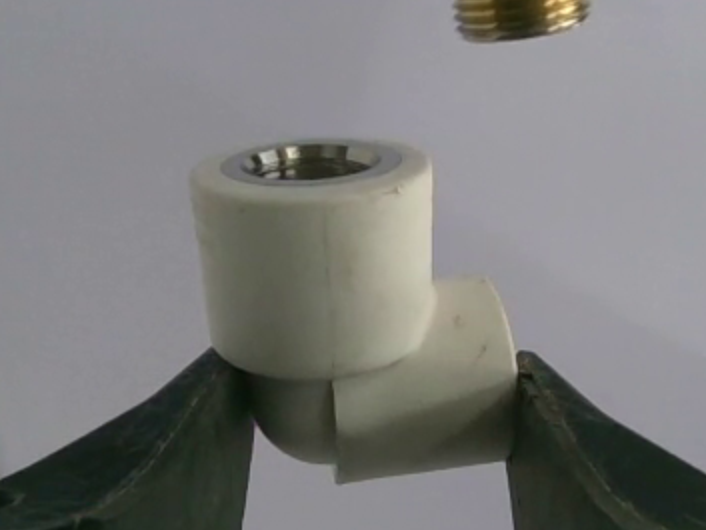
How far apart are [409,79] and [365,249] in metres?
0.57

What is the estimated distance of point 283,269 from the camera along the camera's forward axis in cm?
11.1

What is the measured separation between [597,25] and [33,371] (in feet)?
1.87

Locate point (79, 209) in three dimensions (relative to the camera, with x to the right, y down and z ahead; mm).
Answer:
(-227, -47, 661)

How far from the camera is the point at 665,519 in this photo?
2.54 inches

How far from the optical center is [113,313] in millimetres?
681

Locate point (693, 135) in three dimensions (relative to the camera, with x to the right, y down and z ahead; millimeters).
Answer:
(310, -118, 695)

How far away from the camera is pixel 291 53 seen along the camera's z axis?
64.9cm

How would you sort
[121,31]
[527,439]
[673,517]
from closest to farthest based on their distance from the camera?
[673,517]
[527,439]
[121,31]

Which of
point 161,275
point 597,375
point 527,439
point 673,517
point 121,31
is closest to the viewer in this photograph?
point 673,517

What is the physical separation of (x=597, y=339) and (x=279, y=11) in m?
0.41

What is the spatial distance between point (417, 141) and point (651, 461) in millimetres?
601

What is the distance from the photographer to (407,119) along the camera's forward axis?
66.9 cm

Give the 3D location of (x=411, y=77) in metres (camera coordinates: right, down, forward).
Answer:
(0.050, -0.159, 0.662)

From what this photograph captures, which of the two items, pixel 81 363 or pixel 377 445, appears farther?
pixel 81 363

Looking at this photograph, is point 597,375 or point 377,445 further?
point 597,375

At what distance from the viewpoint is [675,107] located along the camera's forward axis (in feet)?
2.26

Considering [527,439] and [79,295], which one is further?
[79,295]

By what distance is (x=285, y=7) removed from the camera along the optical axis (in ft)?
2.10

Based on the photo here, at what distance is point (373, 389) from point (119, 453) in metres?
0.04

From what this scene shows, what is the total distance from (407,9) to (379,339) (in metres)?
0.58

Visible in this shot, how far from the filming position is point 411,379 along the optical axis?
11.9cm

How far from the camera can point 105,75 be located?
25.21 inches
